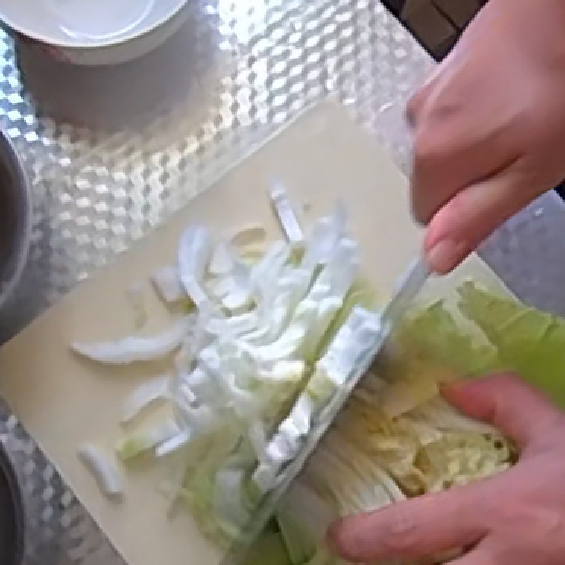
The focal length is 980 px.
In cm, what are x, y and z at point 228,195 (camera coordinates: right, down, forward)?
(-2.9, -4.7, 52.5)

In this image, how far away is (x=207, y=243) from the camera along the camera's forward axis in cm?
51.2

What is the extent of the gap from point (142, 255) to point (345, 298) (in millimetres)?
110

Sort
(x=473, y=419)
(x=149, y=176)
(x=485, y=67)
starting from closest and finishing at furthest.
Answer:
(x=485, y=67)
(x=473, y=419)
(x=149, y=176)

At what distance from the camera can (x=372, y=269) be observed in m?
0.51

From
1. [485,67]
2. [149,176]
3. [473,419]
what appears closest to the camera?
[485,67]

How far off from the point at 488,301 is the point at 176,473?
0.573 feet

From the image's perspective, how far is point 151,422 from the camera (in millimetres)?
492

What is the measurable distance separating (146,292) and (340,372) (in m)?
0.12

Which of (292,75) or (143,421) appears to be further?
(292,75)

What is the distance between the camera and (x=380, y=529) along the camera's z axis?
1.340 ft

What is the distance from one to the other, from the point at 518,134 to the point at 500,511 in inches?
5.95

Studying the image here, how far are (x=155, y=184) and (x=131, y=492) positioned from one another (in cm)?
16.2

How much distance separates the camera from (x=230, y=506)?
0.48 meters

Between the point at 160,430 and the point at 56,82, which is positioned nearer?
the point at 160,430

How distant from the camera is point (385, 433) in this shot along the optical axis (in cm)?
44.1

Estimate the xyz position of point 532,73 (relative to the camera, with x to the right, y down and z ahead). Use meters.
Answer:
(0.095, -0.080, 0.382)

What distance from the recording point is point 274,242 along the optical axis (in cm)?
51.7

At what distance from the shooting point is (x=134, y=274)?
51.8 cm

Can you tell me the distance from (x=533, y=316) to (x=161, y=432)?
190 mm

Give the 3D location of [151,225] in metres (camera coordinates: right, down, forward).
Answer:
(-0.071, -0.031, 0.521)

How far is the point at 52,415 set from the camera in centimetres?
49.7

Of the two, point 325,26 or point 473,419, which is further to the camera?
point 325,26
